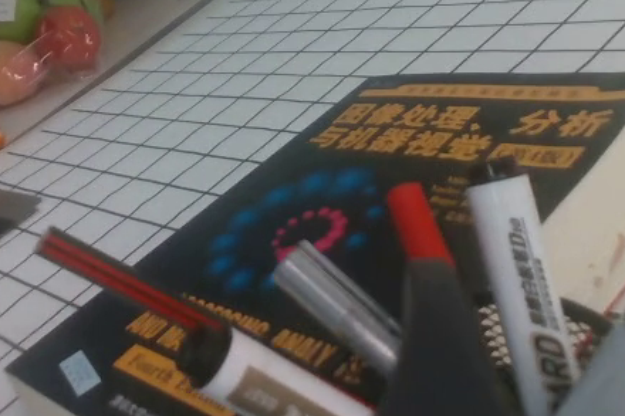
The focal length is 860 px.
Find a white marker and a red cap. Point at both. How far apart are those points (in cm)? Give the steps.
White marker: at (500, 196), depth ≈ 21.0 cm
Red cap: at (412, 213), depth ≈ 21.3 cm
Offset in the image plane ≈ 2.1 cm
Depth offset = 21.3 − 21.0 = 0.3 cm
Straight-line distance = √(offset in the image plane² + depth offset²) = √(2.1² + 0.3²) = 2.1 cm
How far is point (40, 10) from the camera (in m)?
1.04
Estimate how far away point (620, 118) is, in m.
0.36
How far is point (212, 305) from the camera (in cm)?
35.9
